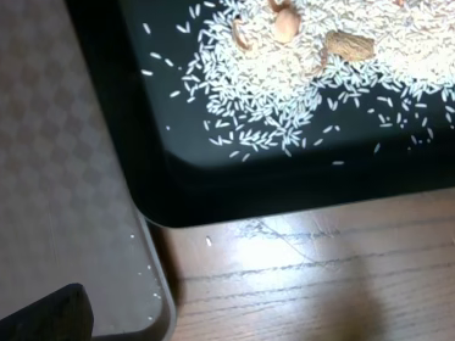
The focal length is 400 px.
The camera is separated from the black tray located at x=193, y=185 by 262 millimeters.
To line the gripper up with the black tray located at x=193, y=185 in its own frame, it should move 57 millimeters left and 46 millimeters down.
